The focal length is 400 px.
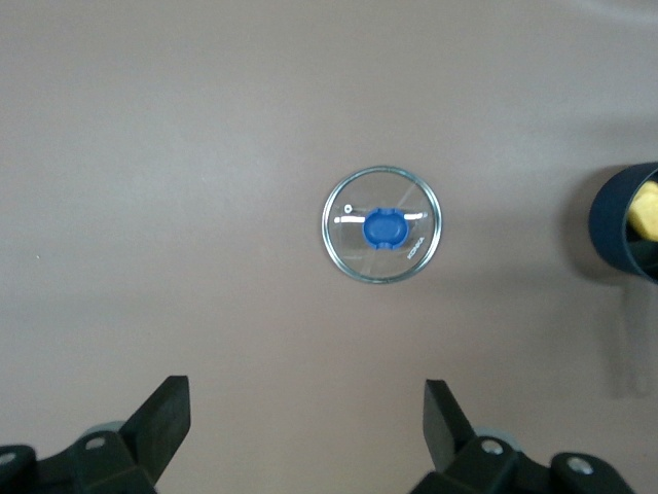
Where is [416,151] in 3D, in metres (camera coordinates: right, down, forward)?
(0.121, -0.142, 0.569)

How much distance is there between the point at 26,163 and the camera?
0.588 meters

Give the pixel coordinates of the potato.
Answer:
(648, 212)

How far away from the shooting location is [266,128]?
571 millimetres

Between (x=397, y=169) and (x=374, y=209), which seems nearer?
(x=374, y=209)

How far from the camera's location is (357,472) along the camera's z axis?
2.087 feet

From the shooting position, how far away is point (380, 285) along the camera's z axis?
59.6 cm

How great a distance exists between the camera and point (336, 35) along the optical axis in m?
0.551

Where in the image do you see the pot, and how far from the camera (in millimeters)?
(617, 221), 504 millimeters

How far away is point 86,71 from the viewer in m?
0.568

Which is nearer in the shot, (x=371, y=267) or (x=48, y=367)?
(x=371, y=267)

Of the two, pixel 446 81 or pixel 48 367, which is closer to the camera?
pixel 446 81

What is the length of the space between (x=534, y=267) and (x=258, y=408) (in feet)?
1.551

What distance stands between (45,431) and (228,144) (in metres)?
0.555

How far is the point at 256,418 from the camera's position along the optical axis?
0.630m

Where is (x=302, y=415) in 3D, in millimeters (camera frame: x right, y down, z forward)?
(-46, 258, 626)

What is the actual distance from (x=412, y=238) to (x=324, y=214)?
0.134m

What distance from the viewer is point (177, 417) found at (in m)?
0.140

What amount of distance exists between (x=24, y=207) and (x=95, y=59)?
0.246 metres
